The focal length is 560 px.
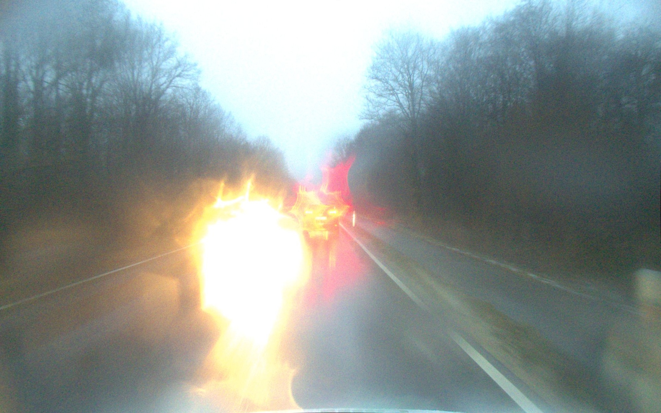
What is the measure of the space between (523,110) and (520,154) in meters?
2.10

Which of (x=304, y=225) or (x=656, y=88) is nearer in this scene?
(x=656, y=88)

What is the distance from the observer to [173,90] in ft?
140

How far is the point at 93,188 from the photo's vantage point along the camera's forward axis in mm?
39960

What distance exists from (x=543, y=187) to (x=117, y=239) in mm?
22115

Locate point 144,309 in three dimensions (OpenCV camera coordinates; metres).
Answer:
(-2.75, 1.47, 8.01)

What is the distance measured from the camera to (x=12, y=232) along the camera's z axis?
17.9 m

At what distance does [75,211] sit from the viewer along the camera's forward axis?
34695 mm

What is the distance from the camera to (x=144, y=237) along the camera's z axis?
103 feet

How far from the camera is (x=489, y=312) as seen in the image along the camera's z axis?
335 inches

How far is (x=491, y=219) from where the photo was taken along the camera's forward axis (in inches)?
1118

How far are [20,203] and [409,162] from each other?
115 ft

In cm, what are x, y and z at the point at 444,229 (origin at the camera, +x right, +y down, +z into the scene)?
(830, 192, 4260)

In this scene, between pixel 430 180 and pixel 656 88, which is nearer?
pixel 656 88

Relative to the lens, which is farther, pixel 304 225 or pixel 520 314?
pixel 304 225

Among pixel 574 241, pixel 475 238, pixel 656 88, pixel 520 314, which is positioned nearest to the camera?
pixel 520 314

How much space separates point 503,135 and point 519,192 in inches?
117

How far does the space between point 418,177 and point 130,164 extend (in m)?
25.7

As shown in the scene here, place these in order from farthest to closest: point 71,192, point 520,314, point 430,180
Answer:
point 430,180 → point 71,192 → point 520,314

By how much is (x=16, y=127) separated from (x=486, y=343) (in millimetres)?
24715

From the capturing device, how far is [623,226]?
15.6 metres

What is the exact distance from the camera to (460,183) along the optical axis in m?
35.1

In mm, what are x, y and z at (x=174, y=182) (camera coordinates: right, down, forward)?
(-11578, -1411, 39846)
